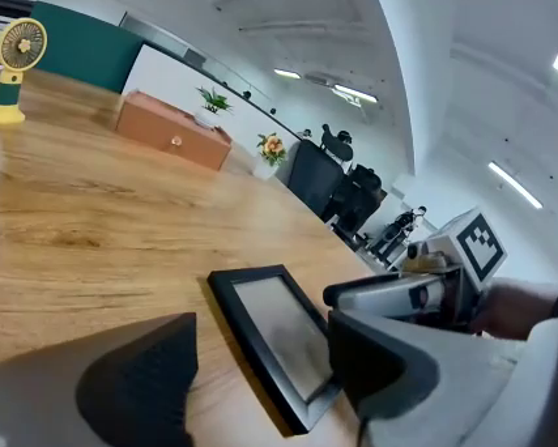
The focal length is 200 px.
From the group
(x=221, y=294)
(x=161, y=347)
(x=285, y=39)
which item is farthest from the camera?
(x=285, y=39)

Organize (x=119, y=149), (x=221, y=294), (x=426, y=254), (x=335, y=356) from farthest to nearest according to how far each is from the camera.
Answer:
(x=119, y=149)
(x=426, y=254)
(x=221, y=294)
(x=335, y=356)

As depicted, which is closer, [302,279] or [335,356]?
[335,356]

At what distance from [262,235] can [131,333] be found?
274mm

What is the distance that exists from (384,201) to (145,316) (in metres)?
5.14

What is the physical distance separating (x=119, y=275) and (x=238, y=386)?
4.91 inches

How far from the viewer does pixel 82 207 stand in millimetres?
141

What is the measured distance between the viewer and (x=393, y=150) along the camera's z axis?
13.669ft

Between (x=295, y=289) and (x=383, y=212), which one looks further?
(x=383, y=212)

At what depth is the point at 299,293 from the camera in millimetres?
238

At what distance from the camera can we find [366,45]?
8.393 feet

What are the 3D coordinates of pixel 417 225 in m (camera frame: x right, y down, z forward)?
(2.941, 0.057, 3.769)

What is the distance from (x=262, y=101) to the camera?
209.39 inches

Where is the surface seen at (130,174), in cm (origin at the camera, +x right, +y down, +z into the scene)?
(-20.8, -6.8, 22.8)

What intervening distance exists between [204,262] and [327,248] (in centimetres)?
33.6

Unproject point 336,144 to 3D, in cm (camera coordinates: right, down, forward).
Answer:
(41.7, -56.3, 133.2)

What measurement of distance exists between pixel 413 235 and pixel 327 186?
379.8cm

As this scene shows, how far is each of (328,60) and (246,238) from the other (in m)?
5.22

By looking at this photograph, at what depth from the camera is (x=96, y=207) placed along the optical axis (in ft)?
0.50

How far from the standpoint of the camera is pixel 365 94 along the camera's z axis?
369.8 centimetres

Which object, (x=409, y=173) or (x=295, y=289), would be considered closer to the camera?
(x=295, y=289)

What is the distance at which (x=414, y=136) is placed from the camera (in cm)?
258.6

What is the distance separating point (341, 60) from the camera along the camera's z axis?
3.43 meters
